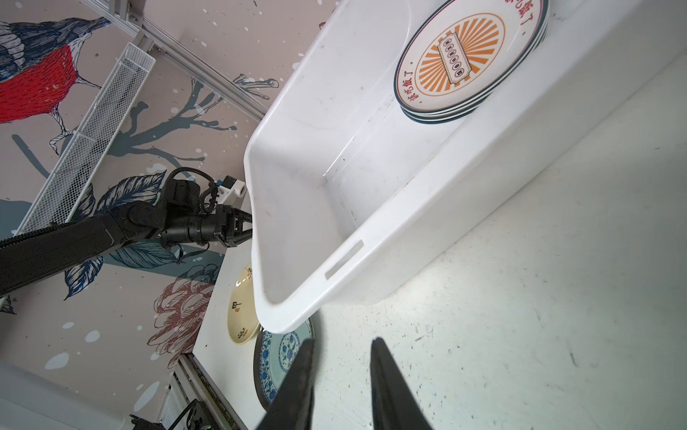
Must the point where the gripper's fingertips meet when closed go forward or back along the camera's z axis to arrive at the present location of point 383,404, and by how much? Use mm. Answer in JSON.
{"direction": "back", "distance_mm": 27}

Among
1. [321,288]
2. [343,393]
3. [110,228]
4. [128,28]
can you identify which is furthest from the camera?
[128,28]

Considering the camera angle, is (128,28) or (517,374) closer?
(517,374)

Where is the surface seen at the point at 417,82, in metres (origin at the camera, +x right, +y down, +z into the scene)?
(0.108, -0.173, 0.348)

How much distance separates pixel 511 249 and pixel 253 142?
1.222ft

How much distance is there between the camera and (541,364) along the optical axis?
0.189m

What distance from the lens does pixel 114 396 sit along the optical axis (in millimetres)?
576

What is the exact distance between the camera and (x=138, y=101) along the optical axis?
0.626m

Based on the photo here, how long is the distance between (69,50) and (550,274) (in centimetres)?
94.3

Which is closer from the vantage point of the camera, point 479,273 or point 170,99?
point 479,273

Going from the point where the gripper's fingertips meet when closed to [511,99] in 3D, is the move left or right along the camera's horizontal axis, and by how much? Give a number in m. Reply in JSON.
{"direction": "right", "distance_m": 0.087}

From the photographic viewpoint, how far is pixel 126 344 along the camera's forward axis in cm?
59.4

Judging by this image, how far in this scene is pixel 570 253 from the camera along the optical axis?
19.8cm

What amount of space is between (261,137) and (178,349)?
0.630m

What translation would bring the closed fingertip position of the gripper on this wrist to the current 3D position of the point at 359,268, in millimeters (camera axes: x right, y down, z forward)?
(12, -15, 67)

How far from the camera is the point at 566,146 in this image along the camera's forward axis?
20.7cm

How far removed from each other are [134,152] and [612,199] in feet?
2.856

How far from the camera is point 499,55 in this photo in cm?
27.4

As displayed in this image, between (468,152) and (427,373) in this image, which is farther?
(427,373)

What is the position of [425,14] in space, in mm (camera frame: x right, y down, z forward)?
(123, -272, 358)

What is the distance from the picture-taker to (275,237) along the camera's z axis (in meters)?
0.289

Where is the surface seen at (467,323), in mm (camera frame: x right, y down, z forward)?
(120, 100, 231)

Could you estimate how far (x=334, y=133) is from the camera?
429mm

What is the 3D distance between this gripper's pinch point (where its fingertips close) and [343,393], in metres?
0.257

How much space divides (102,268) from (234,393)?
43.2 centimetres

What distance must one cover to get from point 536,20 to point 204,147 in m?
0.785

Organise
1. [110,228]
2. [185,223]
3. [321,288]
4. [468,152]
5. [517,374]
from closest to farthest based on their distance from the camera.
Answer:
[468,152] < [321,288] < [517,374] < [110,228] < [185,223]
